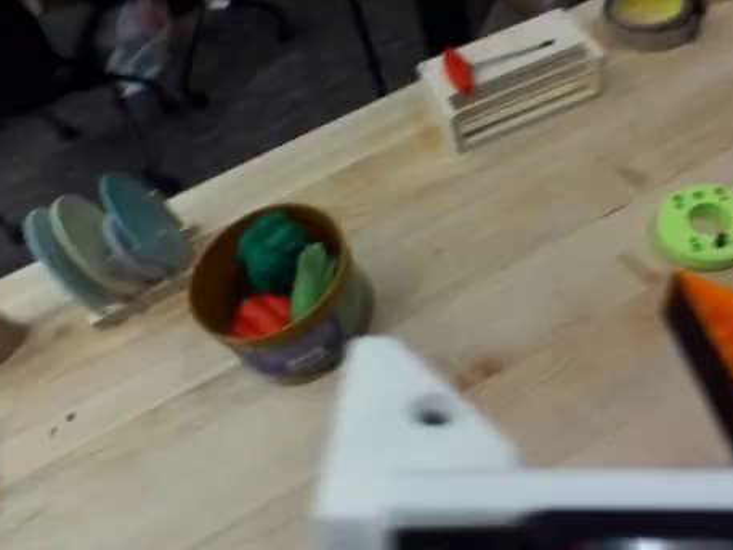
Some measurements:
- Find the true width of the dark green toy vegetable. [meters] Reply in plain English.
- Probably around 0.055 m.
